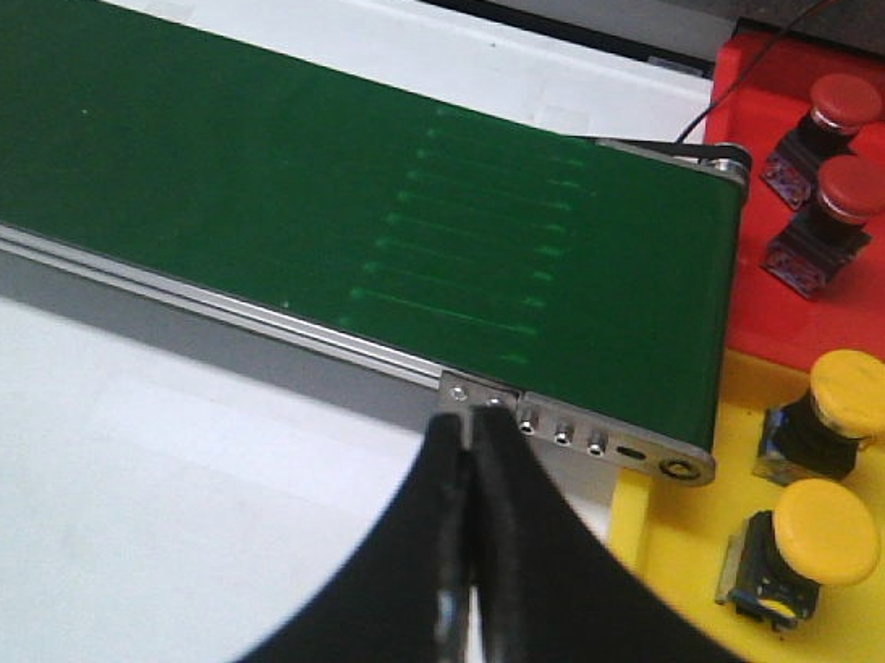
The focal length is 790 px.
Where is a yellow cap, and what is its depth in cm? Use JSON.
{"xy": [827, 532], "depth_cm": 28.6}
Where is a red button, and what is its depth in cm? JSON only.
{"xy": [848, 101], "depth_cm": 42.9}
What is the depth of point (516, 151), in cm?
39.7
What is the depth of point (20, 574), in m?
0.328
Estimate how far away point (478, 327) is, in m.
0.335
